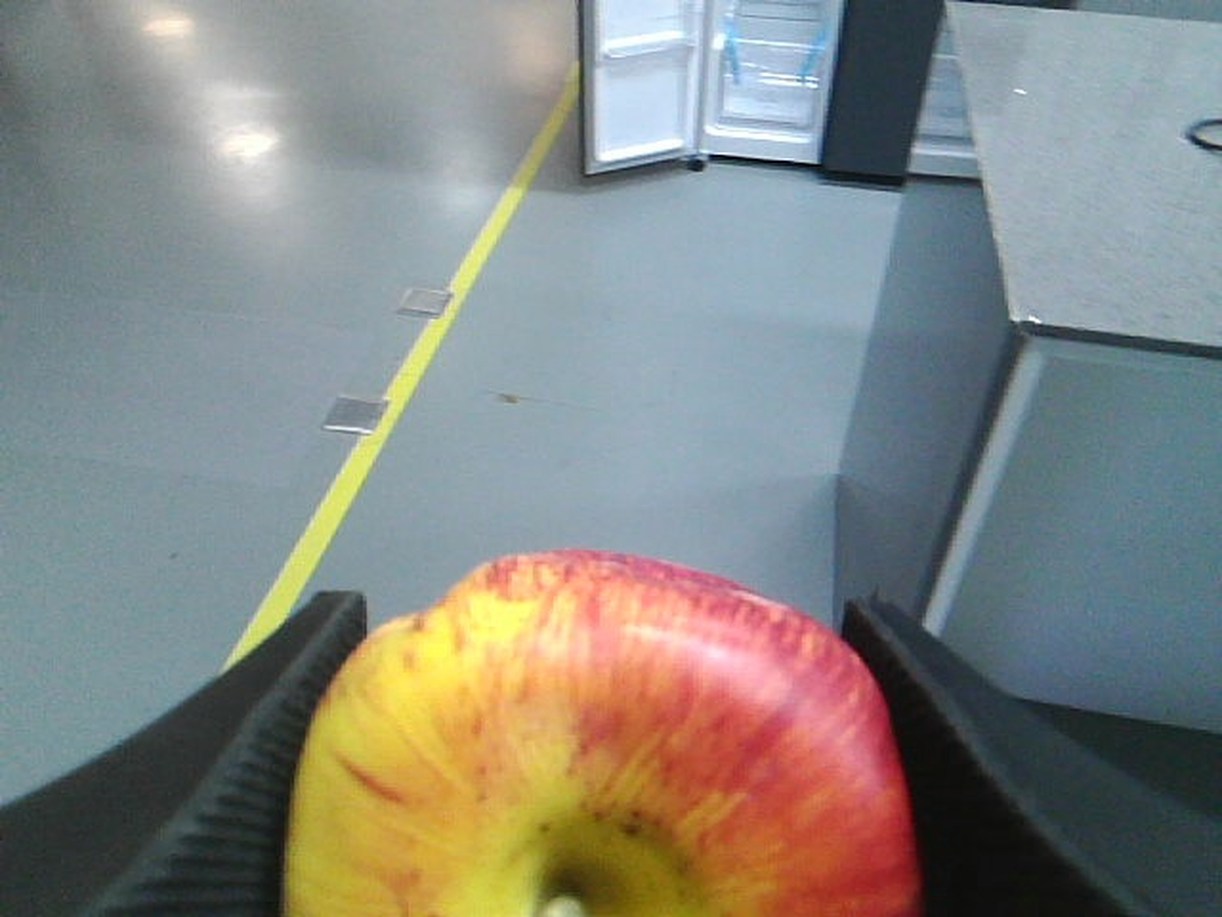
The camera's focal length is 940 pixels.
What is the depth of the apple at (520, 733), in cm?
9.4
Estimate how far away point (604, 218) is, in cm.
267.8
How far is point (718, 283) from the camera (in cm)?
243.0
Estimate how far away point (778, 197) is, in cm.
276.4
